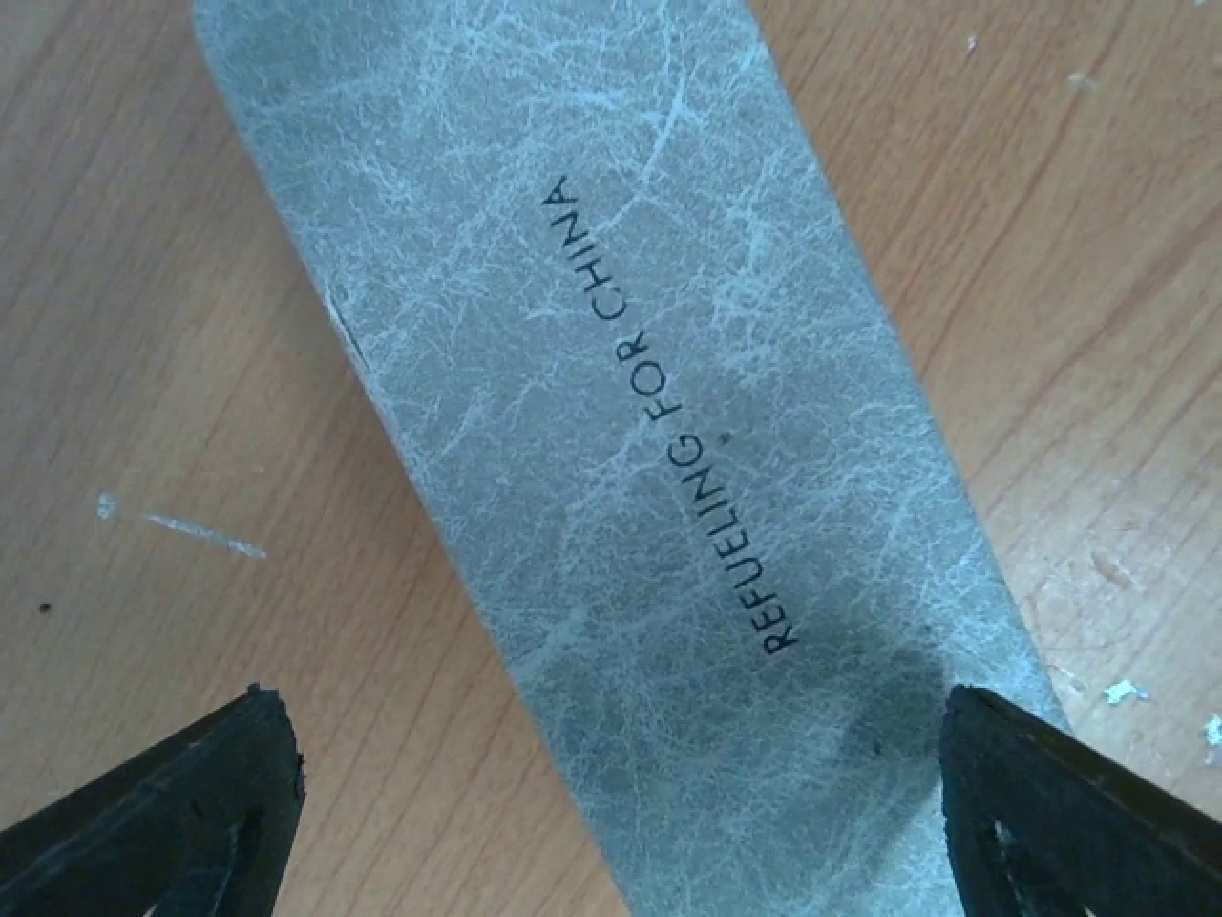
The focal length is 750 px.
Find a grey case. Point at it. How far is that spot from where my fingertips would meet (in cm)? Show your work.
Where the fingertips would meet: pixel (615, 734), depth ≈ 9.5 cm
Grey case: pixel (566, 224), depth ≈ 9.3 cm
Forward = object depth - fingertip depth = 9.3 - 9.5 = -0.2 cm
Right of the fingertips ≈ -0.6 cm
Down from the fingertips ≈ -6.4 cm
Distance = √(forward² + right² + down²) = √((-0.2)² + (-0.6)² + (-6.4)²) = 6.4 cm
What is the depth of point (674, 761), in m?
0.099
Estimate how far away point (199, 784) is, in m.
0.074
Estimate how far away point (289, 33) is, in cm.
9.3
